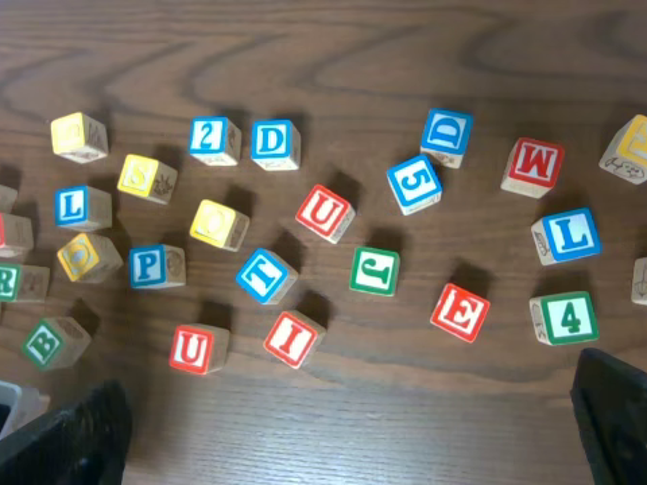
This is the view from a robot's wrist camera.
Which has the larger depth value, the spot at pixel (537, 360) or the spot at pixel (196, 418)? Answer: the spot at pixel (196, 418)
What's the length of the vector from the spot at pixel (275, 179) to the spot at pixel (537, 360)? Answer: 236 millimetres
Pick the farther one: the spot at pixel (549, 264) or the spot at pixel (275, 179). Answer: the spot at pixel (275, 179)
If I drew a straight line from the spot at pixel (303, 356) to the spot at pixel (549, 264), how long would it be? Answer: 184 millimetres
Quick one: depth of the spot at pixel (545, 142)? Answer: 315 millimetres
